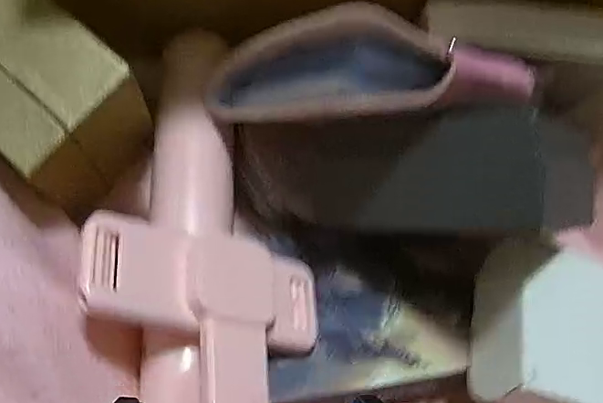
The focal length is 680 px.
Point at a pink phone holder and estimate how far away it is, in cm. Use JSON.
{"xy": [198, 279], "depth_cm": 17.5}
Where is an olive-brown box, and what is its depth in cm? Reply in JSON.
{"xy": [39, 89], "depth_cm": 18.0}
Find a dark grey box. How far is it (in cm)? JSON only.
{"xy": [466, 180], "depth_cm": 19.0}
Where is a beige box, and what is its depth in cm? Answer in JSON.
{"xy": [539, 28], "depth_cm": 19.9}
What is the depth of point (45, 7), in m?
0.18
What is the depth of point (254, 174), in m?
0.23
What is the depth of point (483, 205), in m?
0.19
